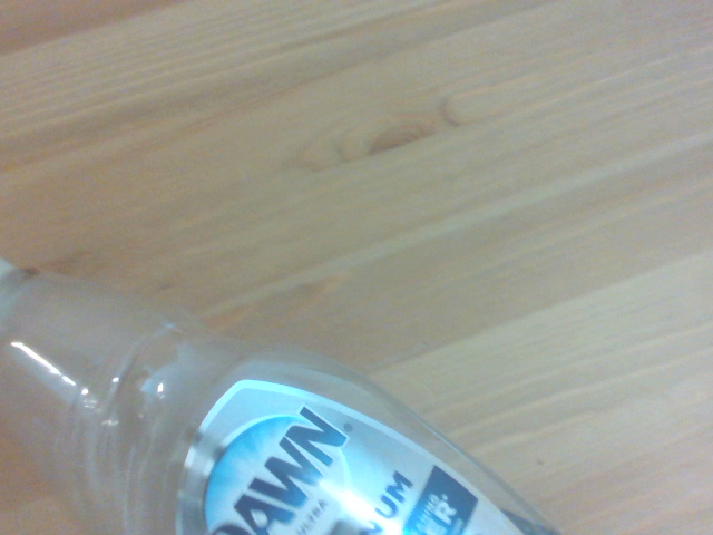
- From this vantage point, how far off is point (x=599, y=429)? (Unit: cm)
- about 28.3 cm
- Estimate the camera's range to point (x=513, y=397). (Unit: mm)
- about 285 mm
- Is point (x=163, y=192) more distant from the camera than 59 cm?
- no
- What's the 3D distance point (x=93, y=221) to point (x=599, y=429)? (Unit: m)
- about 0.236 m
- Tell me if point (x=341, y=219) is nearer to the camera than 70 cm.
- yes
